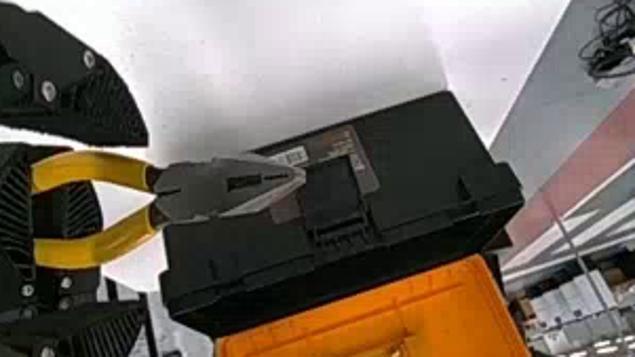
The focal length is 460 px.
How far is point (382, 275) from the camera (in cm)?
57.5
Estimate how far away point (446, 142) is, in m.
0.456
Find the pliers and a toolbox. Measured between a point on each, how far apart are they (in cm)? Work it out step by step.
Pliers: at (231, 186), depth ~ 16.7 cm
Toolbox: at (408, 201), depth ~ 43.2 cm
Offset in the image plane ~ 12.9 cm
Depth offset = 43.2 - 16.7 = 26.5 cm
Total distance = sqrt(offset in the image plane**2 + depth offset**2) = sqrt(12.9**2 + 26.5**2) = 29.5 cm
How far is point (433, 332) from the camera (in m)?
0.598
